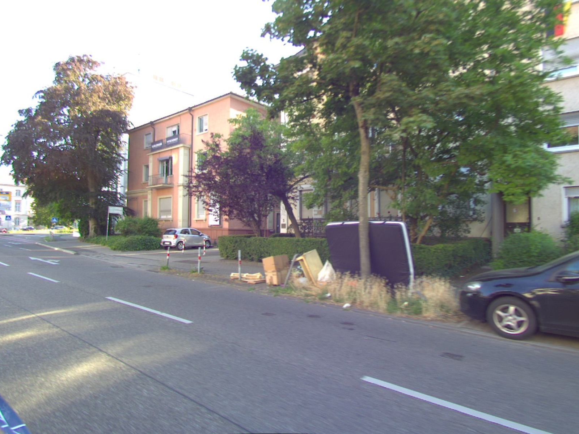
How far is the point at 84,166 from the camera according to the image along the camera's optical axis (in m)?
30.7

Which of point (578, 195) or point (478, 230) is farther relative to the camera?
point (478, 230)

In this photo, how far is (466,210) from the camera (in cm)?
1459

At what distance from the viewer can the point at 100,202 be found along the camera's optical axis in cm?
3325

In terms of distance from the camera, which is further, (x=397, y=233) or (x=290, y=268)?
(x=290, y=268)

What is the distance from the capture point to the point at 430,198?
10330 mm

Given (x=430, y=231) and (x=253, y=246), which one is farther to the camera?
(x=253, y=246)

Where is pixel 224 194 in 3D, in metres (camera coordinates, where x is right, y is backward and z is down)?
(-2.68, -14.82, -0.92)

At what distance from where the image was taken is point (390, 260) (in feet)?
26.2

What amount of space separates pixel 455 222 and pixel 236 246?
863 cm

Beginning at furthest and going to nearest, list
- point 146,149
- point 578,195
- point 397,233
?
point 146,149 > point 578,195 > point 397,233

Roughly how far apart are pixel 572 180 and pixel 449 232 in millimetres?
6055

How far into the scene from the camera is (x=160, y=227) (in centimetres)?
3179

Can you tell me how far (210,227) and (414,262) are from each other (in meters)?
22.2

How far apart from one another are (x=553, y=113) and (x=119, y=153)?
3920cm

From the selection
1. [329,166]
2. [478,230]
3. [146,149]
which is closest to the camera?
[329,166]

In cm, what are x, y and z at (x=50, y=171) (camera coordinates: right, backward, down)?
(-1980, -2919, -364)

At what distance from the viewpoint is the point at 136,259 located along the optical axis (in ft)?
62.6

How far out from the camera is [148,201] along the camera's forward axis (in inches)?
1301

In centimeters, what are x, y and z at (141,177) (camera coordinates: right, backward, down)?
(-1479, -3551, -379)

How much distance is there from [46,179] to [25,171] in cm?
188

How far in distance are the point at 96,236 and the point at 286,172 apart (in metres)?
25.6

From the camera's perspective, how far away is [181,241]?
78.3ft
